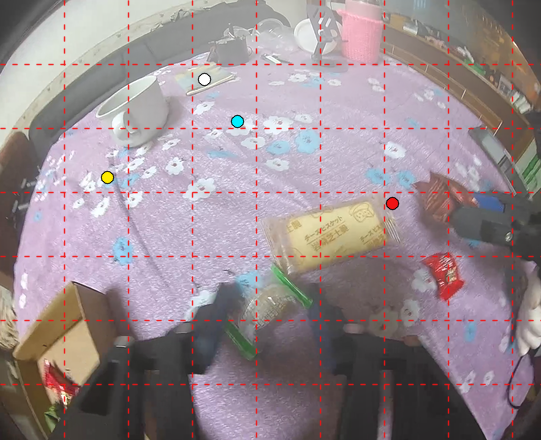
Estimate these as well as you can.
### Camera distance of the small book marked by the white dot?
26.8 centimetres.

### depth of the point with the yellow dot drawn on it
18.2 centimetres.

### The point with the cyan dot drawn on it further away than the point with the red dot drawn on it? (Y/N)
Y.

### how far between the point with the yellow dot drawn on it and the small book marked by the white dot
21.3 centimetres.

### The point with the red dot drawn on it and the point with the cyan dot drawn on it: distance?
16.3 centimetres.

